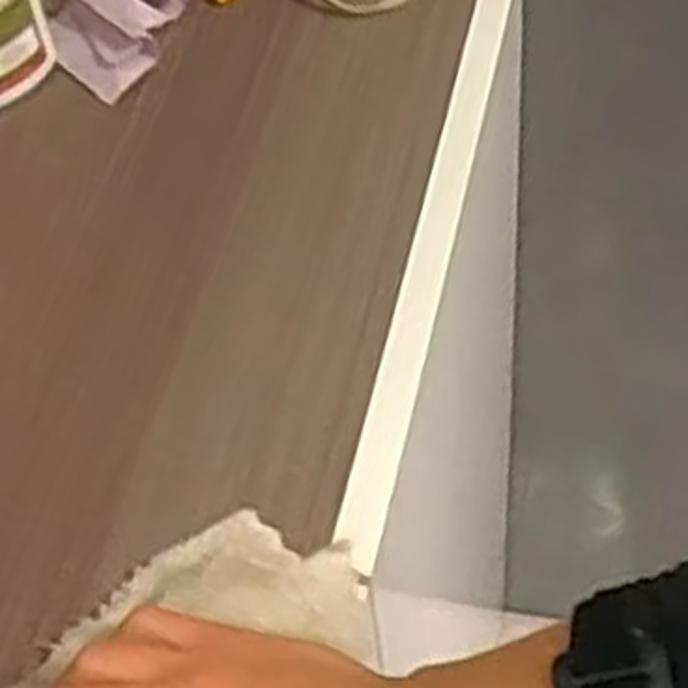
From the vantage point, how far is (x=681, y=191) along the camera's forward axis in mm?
1247

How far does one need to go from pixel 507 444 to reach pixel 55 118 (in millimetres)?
761

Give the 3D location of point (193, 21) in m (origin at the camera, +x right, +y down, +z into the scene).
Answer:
(-0.080, -0.172, 0.715)

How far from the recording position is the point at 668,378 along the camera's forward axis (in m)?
1.346

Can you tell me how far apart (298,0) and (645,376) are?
28.09 inches

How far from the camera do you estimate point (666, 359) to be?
1.333 m

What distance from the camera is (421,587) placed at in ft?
4.763

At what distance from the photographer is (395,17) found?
71.7 centimetres

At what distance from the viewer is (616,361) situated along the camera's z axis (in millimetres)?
1304

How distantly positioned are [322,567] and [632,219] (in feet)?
2.691

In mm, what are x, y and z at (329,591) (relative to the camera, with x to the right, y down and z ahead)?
(-5, 92, 492)

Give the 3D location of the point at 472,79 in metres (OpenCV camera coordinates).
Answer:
(0.071, -0.146, 0.731)

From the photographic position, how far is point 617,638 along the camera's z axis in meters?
0.407

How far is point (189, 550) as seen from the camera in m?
0.501

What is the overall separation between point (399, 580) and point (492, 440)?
0.690 ft

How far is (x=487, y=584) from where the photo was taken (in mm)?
1454

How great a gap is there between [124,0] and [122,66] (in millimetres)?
44

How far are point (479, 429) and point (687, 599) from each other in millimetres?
924
